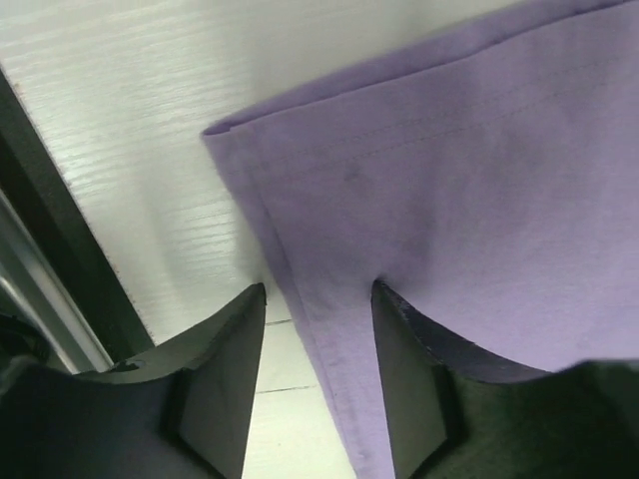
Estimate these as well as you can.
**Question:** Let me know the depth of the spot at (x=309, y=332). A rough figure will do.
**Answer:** It's roughly 6 in from the lens.

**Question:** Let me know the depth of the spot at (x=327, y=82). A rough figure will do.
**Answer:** It's roughly 4 in from the lens.

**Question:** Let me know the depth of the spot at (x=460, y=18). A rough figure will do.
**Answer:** It's roughly 4 in from the lens.

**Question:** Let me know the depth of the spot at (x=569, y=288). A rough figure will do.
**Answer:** It's roughly 6 in from the lens.

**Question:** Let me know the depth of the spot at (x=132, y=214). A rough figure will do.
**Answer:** It's roughly 5 in from the lens.

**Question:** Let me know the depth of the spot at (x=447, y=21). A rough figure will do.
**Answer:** It's roughly 4 in from the lens.

